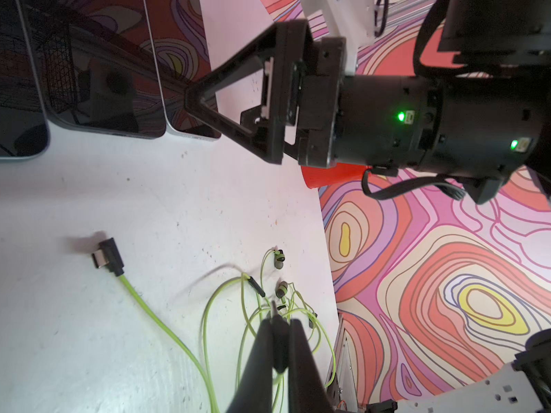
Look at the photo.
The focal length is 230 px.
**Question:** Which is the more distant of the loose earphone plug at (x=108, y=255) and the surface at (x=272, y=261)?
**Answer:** The surface at (x=272, y=261)

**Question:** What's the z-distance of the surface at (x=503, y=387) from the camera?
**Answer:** ~25.9cm

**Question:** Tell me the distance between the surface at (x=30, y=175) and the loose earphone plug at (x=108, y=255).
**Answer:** ~4.8cm

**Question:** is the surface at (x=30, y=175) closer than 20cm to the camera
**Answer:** Yes

